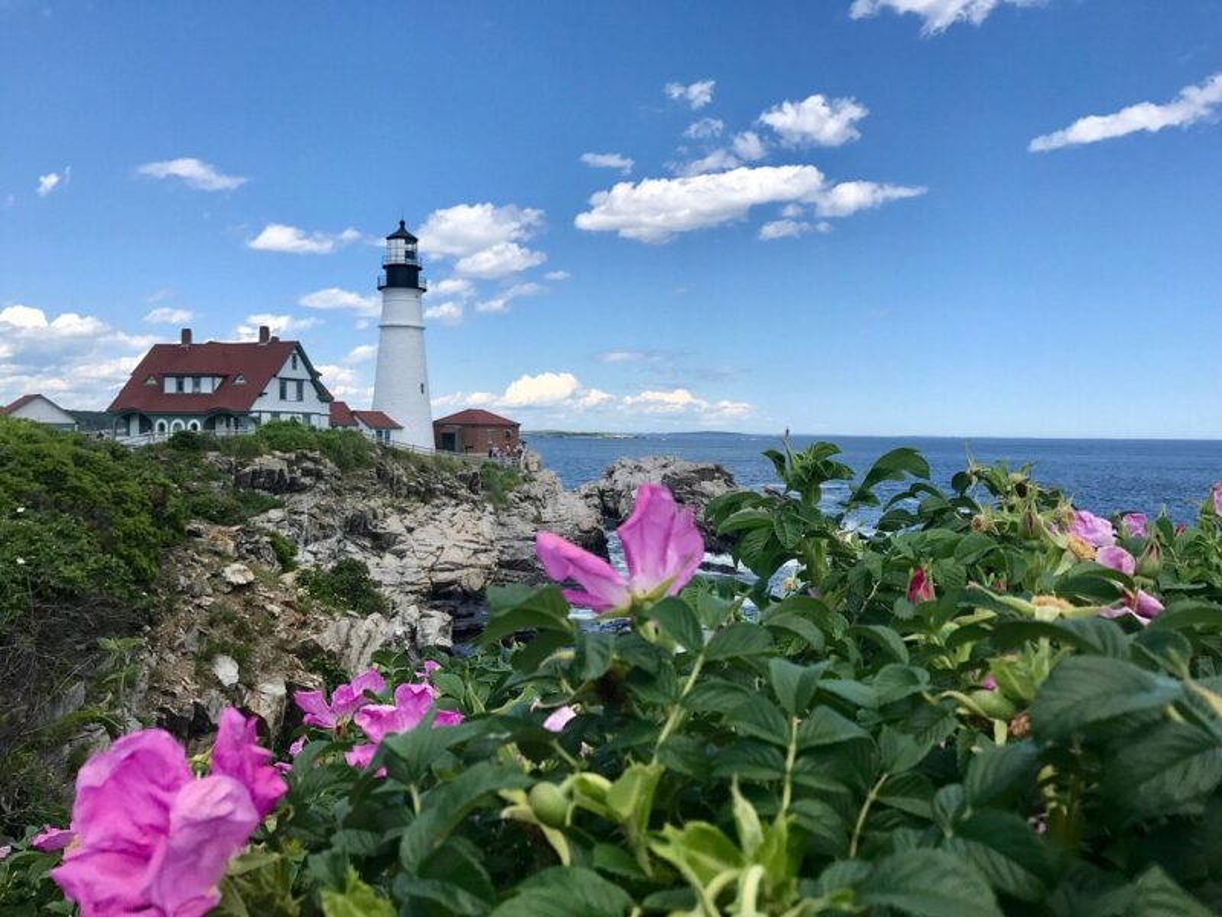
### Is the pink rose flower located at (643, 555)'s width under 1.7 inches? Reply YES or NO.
NO

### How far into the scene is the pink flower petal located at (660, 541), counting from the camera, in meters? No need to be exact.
0.55 meters

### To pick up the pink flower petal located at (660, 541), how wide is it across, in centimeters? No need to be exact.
4 centimeters

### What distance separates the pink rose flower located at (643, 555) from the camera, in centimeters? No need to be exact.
55 centimeters

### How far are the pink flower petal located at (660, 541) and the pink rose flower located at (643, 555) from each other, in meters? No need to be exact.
0.01 meters

